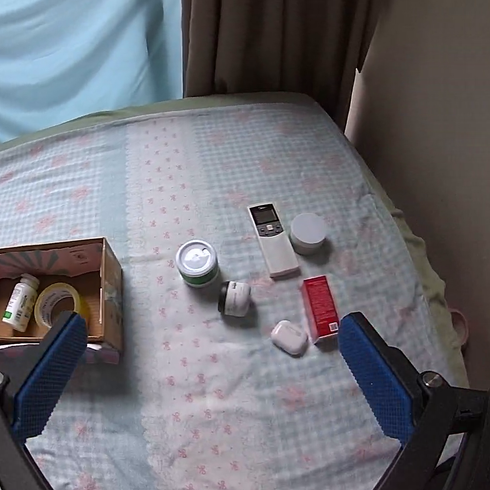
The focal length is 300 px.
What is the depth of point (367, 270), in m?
0.502
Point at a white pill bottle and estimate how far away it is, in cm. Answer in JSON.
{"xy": [17, 313], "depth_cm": 43.7}
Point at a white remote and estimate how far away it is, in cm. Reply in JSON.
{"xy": [273, 241], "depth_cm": 53.7}
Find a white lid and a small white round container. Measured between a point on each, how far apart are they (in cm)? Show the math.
White lid: at (195, 259), depth ≈ 48.9 cm
Small white round container: at (308, 228), depth ≈ 52.2 cm
Gap across the image ≈ 20.9 cm
Depth gap = 52.2 - 48.9 = 3.3 cm
Distance = √(gap across the image² + depth gap²) = √(20.9² + 3.3²) = 21.2 cm
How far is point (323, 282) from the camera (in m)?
0.464
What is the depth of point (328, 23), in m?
0.687
